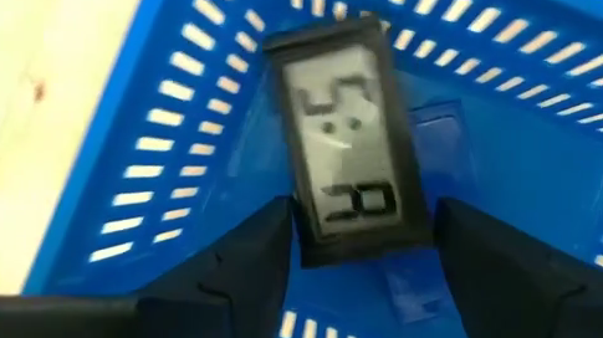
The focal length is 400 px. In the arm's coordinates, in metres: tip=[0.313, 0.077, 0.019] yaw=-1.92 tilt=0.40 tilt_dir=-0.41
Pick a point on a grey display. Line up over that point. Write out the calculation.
Grey display: pixel (346, 148)
Where the gripper would land: (362, 209)
Error right in the image ~ -0.005 m
Error up in the image ~ 0.016 m
Image right, in the arm's axes = (cos(yaw), sin(yaw)) = (cos(-1.92), sin(-1.92)) = (-0.342, -0.940)
Image up, in the arm's axes = (-sin(yaw), cos(yaw)) = (0.940, -0.342)
Move = error right * image right + error up * image up = -0.005 * (-0.342, -0.940) + 0.016 * (0.940, -0.342) = (0.017, -0.001) m
New position = tip + move = (0.313, 0.077) + (0.017, -0.001) = (0.330, 0.076) m
Length of the move = sqrt(0.017**2 + (-0.001)**2) = 0.017 m
Already lined up (within 0.02 m)? 0.017 < 0.02, so yes
